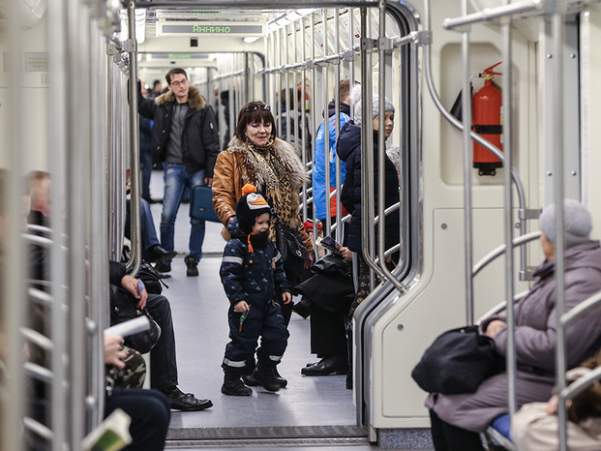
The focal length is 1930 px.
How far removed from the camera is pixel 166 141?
19.2 meters

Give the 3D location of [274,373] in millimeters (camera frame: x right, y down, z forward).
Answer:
(-151, 852, 11135)

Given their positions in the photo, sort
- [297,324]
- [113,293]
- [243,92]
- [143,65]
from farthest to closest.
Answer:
[143,65]
[243,92]
[297,324]
[113,293]

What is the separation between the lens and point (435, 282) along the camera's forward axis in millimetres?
8992

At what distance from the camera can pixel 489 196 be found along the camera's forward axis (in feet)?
29.5

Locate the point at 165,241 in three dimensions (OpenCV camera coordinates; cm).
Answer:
(-132, 16, 1897)

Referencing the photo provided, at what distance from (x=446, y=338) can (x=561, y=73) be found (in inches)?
58.8

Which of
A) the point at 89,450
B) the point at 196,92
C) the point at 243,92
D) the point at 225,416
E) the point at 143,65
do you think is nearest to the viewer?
the point at 89,450

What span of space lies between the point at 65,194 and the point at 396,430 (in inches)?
189

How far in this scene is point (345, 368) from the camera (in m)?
11.9

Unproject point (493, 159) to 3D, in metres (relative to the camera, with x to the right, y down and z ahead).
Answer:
(0.90, -0.31, 9.00)

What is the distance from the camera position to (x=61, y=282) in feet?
14.1

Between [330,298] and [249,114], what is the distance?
4.19 ft

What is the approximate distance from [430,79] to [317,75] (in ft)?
24.8

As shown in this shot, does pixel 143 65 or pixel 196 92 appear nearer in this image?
pixel 196 92

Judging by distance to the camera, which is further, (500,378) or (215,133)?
(215,133)

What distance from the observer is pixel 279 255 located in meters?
10.8

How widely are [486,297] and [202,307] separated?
276 inches

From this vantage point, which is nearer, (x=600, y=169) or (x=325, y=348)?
(x=600, y=169)

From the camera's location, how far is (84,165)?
4.83 meters

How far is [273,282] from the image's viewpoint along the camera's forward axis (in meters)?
10.7

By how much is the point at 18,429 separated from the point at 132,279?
15.6ft

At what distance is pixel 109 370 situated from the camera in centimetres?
721
